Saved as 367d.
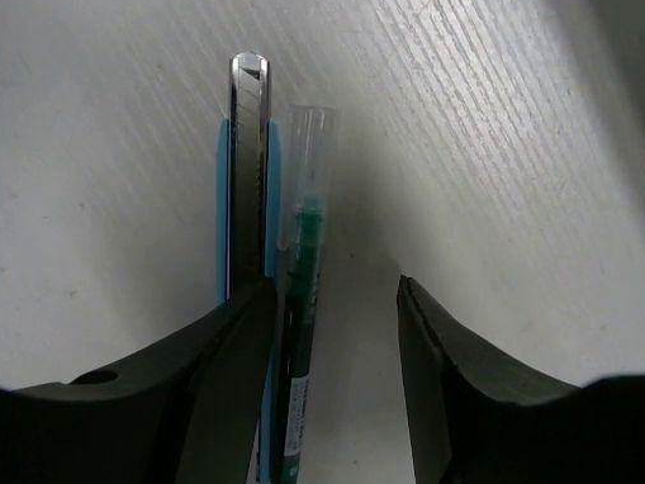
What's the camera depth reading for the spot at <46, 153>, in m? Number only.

0.154

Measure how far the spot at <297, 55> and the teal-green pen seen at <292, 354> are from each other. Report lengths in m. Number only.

0.090

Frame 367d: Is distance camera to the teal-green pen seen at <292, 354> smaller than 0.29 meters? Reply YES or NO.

YES

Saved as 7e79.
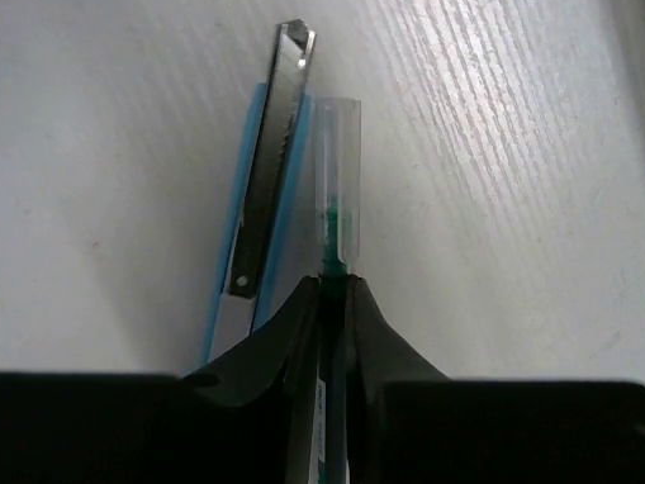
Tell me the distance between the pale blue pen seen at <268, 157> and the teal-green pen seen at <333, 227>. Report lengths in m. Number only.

0.028

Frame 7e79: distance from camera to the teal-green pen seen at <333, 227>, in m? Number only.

0.151

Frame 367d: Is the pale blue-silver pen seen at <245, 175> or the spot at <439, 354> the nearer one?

spot at <439, 354>

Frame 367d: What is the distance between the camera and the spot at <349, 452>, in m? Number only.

0.173

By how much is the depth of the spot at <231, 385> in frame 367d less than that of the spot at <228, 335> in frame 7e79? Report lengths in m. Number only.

0.060

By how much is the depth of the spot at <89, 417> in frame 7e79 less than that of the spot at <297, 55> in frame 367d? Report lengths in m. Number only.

0.106

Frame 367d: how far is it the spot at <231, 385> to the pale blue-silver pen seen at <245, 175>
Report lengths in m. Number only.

0.067

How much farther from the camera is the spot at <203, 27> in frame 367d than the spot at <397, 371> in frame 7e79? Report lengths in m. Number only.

0.058

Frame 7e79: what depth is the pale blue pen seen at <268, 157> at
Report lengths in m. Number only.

0.147

